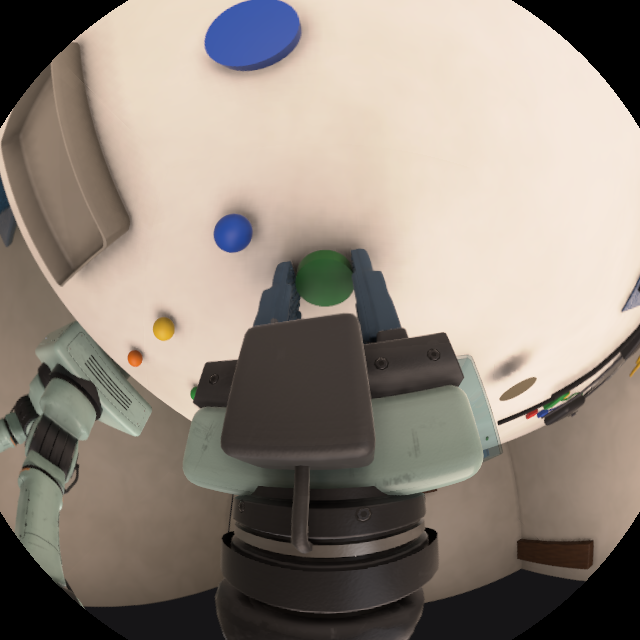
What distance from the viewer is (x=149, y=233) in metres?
0.138

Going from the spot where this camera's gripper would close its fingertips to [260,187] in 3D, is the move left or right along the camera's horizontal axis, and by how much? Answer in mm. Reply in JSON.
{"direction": "left", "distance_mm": 40}

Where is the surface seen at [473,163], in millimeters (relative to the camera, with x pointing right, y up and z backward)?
(99, 101, -96)

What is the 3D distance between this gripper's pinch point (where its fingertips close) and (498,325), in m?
0.209

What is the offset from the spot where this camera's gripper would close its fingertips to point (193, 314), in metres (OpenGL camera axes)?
(-0.131, -0.028, -0.048)

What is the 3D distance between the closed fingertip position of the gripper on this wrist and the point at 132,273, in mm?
189

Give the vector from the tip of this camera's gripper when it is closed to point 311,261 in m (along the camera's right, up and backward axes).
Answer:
(-0.008, 0.003, 0.018)

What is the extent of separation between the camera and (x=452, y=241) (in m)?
0.139

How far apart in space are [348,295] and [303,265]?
3.8 centimetres

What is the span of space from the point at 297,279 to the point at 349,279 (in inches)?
1.35

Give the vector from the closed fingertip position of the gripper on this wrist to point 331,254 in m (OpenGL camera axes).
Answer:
(0.004, 0.008, 0.015)

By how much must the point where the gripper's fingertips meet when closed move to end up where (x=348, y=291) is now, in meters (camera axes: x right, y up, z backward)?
(0.017, -0.014, 0.002)

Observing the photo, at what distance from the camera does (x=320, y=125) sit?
9.3 cm

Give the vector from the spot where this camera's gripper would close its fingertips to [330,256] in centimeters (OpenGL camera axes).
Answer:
(0.4, 0.6, 1.7)

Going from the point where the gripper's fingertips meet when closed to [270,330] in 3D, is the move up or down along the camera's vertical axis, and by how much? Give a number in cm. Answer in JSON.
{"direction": "down", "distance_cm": 3.7}

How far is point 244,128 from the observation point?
0.092 meters

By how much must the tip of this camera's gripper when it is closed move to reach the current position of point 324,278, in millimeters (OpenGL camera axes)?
(0, -7, 9)

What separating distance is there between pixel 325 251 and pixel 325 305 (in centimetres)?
4.0

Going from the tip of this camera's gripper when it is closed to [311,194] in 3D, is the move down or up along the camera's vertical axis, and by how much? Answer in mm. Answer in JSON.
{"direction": "up", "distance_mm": 44}

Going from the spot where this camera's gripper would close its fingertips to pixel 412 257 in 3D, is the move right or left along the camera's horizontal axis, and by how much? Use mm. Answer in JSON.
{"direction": "right", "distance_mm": 66}
